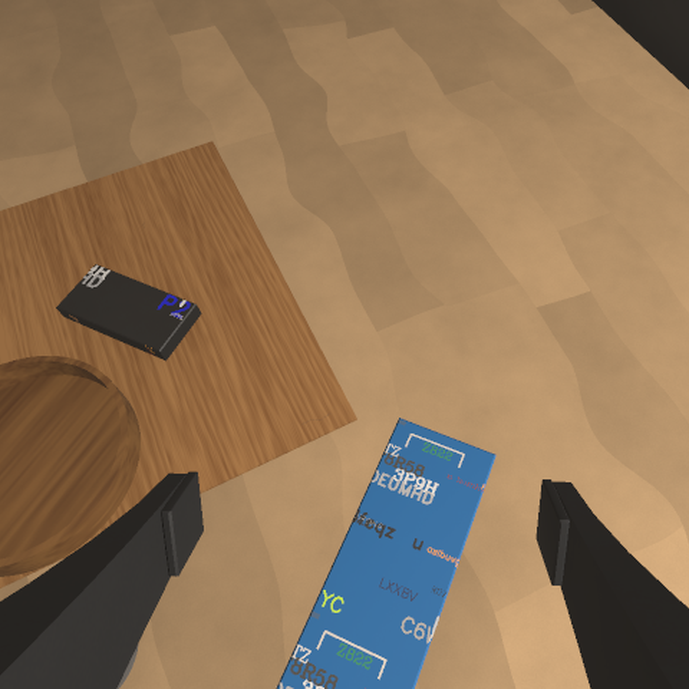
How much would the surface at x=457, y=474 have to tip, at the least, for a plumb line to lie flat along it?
90 degrees.
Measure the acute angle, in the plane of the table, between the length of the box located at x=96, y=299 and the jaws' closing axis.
23 degrees.
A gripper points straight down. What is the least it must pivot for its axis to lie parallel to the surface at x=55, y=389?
90 degrees.
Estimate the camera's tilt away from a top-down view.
32 degrees.
